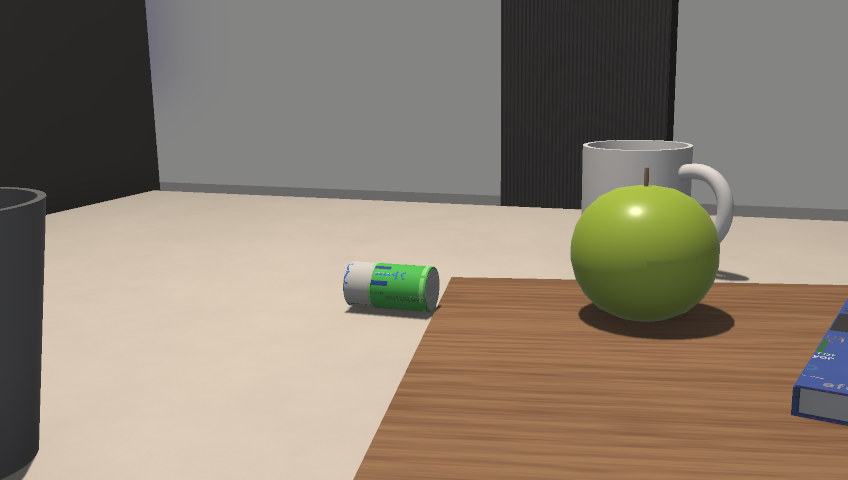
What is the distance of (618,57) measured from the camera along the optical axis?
1.83 metres

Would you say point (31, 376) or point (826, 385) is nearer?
point (31, 376)

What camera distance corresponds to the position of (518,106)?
192.7 centimetres

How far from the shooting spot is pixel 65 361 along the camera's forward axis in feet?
1.41

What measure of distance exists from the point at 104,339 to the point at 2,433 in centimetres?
16.0

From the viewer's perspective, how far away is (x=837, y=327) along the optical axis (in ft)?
1.36

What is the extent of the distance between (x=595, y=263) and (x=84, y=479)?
0.861 ft

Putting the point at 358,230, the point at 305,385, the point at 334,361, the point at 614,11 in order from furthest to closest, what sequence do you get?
the point at 614,11 → the point at 358,230 → the point at 334,361 → the point at 305,385

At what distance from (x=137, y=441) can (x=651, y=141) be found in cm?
41.9

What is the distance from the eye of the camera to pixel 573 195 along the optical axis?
1.92 m

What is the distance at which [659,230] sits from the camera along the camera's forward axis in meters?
0.44

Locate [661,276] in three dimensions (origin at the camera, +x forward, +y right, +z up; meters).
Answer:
(0.436, 0.119, -0.018)

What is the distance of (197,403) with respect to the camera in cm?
37.3

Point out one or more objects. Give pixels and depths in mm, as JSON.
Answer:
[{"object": "battery", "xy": [391, 286], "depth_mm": 489}]

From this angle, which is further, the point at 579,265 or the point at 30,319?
the point at 579,265

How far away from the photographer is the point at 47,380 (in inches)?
15.86

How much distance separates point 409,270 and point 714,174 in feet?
0.68

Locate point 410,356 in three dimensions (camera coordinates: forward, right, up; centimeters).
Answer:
(42.7, -0.7, -5.7)
